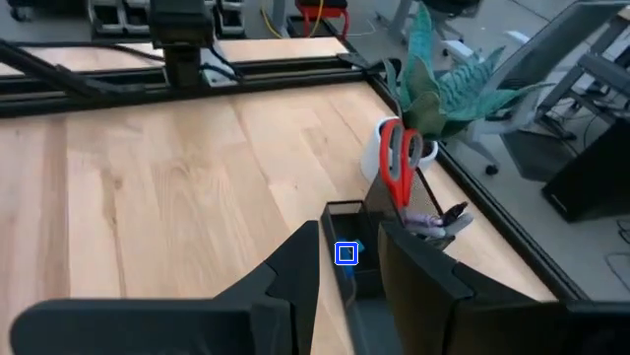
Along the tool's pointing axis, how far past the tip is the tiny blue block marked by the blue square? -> Still 23.4 centimetres.
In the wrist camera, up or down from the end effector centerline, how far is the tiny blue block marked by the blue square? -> It's 16.5 centimetres down.
